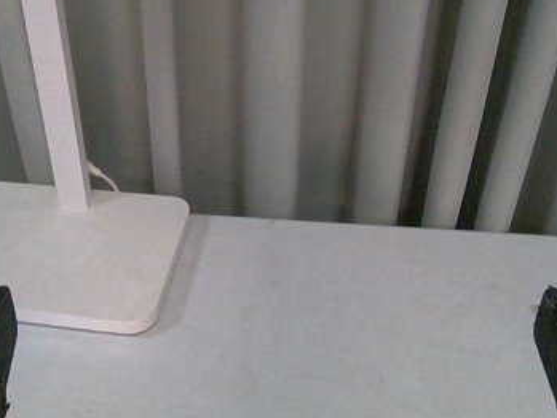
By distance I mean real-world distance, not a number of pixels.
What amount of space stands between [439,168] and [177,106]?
0.24m

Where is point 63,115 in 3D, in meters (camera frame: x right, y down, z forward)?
(-0.171, -0.074, 0.489)

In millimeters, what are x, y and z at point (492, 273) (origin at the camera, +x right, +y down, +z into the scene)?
(171, 51, 539)

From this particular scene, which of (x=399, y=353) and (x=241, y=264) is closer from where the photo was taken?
(x=399, y=353)

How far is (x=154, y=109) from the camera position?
0.57m

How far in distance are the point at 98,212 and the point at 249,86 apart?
0.569ft

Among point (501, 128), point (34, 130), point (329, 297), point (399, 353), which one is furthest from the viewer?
point (34, 130)

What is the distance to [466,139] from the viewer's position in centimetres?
54.9

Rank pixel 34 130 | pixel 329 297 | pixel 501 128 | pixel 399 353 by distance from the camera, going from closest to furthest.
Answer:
pixel 399 353 < pixel 329 297 < pixel 501 128 < pixel 34 130

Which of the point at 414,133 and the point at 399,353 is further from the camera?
the point at 414,133

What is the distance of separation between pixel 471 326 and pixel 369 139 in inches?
7.19

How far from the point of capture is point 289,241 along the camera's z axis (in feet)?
1.84

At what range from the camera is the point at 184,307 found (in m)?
0.48

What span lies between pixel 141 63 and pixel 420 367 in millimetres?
348

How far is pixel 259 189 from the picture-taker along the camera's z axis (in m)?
0.62

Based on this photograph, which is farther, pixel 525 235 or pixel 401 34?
pixel 525 235

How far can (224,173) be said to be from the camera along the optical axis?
62.9 cm

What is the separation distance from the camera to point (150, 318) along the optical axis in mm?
451

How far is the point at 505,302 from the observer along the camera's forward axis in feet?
1.67

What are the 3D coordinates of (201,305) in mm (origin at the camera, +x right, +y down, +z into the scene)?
(-58, 72, 483)

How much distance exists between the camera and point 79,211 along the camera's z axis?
54.4 centimetres

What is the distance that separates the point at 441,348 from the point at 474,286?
0.08 m

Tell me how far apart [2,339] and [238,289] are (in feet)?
1.35
